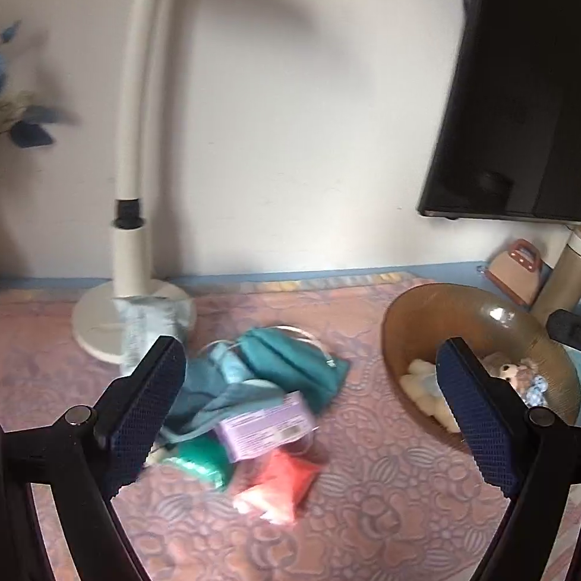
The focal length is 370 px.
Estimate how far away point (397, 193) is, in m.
0.561
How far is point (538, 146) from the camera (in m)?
0.463
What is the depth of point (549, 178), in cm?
50.9
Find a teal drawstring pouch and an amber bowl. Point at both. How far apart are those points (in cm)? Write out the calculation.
Teal drawstring pouch: pixel (296, 366), depth: about 37.6 cm
Amber bowl: pixel (428, 315), depth: about 45.4 cm
Difference in the image plane: about 17.4 cm
Depth difference = 45.4 - 37.6 = 7.8 cm
Total distance = sqrt(difference in the image plane^2 + depth difference^2) = sqrt(17.4^2 + 7.8^2) = 19.1 cm
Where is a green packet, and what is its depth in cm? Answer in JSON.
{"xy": [200, 457], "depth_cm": 25.4}
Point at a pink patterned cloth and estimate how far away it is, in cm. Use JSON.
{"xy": [392, 532], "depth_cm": 23.7}
